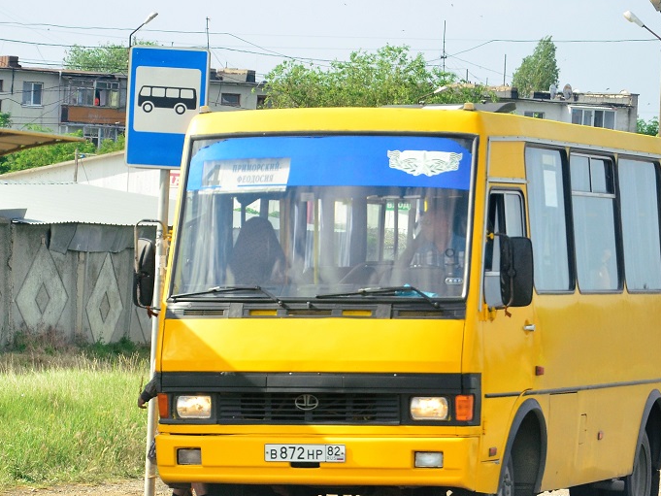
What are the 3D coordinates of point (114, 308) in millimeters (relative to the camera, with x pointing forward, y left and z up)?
(30972, 4093, -1137)

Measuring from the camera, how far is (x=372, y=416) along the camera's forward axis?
10.2 meters

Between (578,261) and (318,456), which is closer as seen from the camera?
(318,456)

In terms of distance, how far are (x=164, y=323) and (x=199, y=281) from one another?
352 mm

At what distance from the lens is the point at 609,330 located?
12669 mm

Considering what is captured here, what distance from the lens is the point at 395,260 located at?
409 inches

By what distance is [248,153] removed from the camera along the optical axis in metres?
10.9

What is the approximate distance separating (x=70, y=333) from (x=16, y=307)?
5.26 ft

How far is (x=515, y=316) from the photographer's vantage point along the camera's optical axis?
35.6 feet

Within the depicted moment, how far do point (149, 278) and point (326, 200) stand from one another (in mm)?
1284

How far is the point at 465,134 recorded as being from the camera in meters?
10.7

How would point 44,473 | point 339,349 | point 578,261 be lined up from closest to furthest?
point 339,349 < point 578,261 < point 44,473

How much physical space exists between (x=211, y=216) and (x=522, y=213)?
6.97 ft

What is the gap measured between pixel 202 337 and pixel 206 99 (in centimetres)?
288

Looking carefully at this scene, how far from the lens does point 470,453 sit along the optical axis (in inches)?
398

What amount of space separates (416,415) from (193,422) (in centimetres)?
144

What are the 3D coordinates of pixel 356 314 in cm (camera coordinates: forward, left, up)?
(1022, -16, -41)

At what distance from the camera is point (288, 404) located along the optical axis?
10.2 meters

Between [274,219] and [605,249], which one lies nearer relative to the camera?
[274,219]

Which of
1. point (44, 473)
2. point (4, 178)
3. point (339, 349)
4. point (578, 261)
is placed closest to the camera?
point (339, 349)

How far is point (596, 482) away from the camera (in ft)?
42.1

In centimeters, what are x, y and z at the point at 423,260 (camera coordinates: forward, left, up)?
(1039, -59, -8)
